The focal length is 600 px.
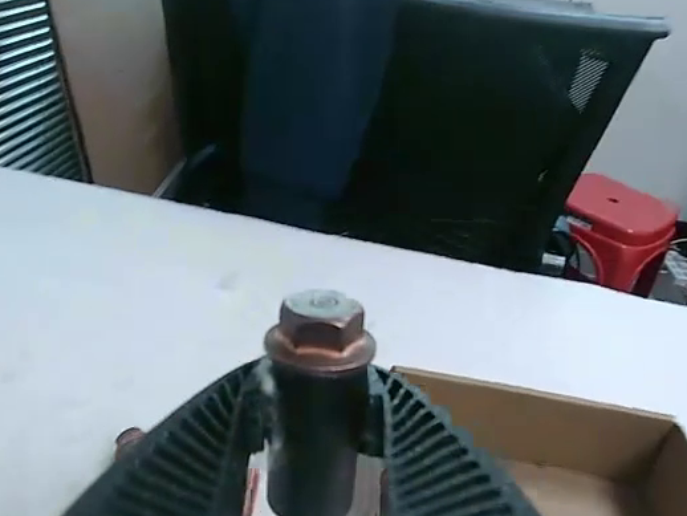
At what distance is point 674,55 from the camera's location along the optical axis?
2001 mm

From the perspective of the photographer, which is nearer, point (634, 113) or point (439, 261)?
point (439, 261)

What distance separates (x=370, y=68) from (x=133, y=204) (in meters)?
0.24

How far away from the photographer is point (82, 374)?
351mm

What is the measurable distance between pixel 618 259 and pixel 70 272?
1171 millimetres

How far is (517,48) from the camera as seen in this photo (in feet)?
1.81

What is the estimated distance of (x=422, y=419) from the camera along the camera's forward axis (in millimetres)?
107

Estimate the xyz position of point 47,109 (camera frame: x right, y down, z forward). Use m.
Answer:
(-0.554, -0.277, 1.127)

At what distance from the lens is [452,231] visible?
0.76m

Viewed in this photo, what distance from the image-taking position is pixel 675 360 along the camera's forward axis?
17.03 inches

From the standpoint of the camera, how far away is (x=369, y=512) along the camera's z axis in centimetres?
29.2

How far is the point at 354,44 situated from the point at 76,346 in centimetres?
32.0

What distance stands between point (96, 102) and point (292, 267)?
1001 mm

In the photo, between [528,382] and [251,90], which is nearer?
[528,382]

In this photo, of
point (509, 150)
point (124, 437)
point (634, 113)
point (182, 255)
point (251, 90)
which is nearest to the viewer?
point (124, 437)

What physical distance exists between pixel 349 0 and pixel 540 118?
250 mm

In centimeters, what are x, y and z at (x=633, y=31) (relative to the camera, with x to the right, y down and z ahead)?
(24.9, -19.4, 52.5)

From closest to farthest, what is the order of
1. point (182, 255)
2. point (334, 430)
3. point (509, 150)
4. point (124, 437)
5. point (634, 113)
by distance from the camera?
point (334, 430) < point (124, 437) < point (182, 255) < point (509, 150) < point (634, 113)

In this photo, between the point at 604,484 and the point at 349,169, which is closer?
the point at 604,484

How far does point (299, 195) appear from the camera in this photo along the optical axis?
1.823ft

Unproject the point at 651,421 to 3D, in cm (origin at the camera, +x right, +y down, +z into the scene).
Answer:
(15.9, 8.4, 30.9)

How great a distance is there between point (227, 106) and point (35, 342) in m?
0.35

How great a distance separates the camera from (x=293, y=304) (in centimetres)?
11.6
